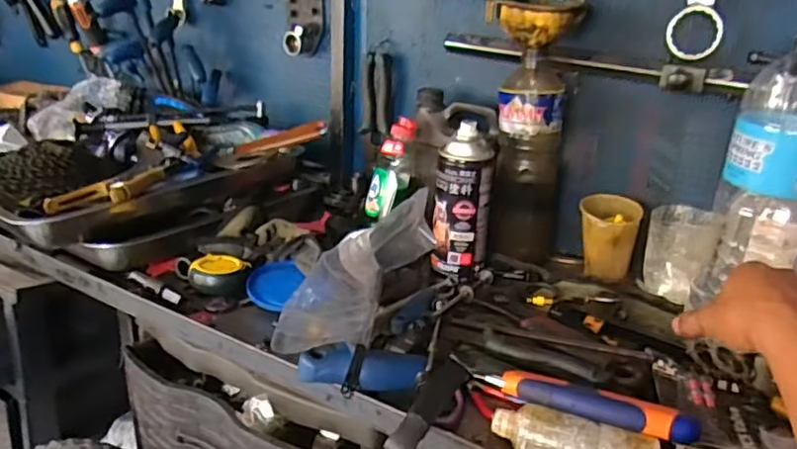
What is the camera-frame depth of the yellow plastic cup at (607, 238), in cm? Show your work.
Opposite edges: (610, 193), (610, 282)
Actual size across the line of sight ≈ 10.6 cm
Size in pixels = 282 - 193 = 89 px
Focal length ≈ 620 px
Distance = focal length × actual size / size in pixels = 620 × 10.6 / 89 = 73.8 cm
